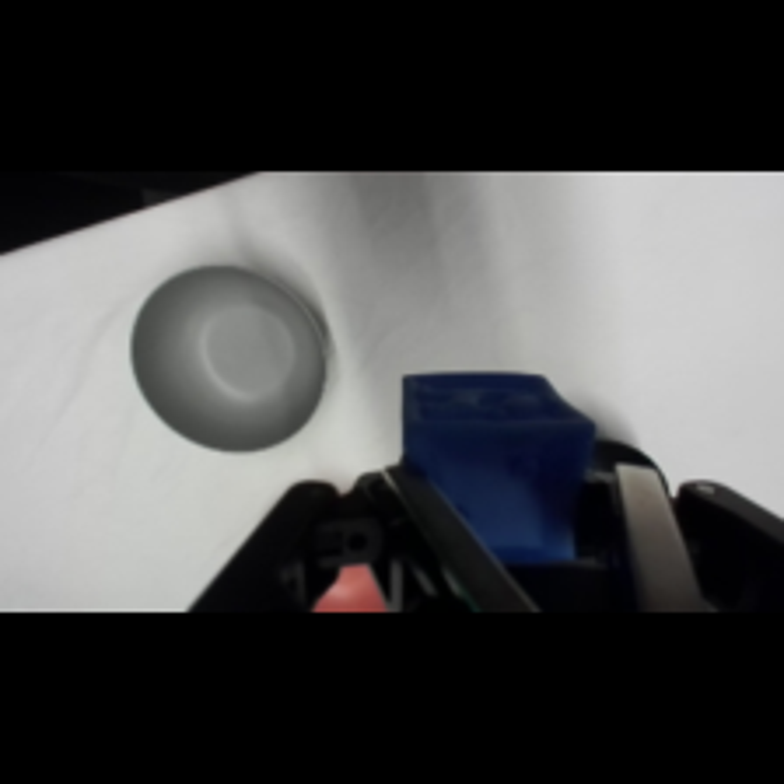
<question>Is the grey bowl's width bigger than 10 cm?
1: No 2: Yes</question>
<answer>2</answer>
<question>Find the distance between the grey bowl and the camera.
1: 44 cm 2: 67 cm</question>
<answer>1</answer>
